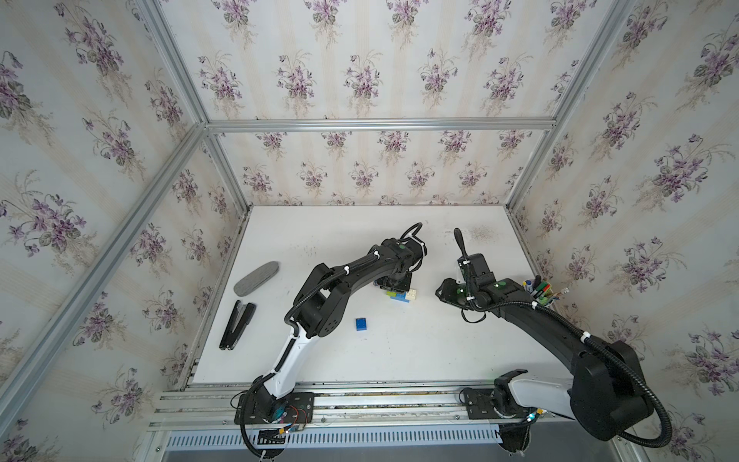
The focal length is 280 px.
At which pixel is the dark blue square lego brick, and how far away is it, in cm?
(361, 322), 87.8 cm
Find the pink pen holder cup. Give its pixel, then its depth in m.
(542, 293), 0.848 m
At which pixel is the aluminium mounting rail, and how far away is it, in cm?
(335, 399), 76.5 cm
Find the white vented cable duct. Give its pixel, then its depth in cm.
(219, 441), 69.7 cm
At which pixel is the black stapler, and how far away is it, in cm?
(243, 314), 88.1 cm
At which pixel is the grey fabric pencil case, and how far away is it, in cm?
(252, 280), 94.6 cm
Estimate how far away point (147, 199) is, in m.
0.695
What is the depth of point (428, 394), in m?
0.777
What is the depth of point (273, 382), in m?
0.624
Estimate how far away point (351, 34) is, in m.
0.796
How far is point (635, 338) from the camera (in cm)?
71.8
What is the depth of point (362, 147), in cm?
106.2
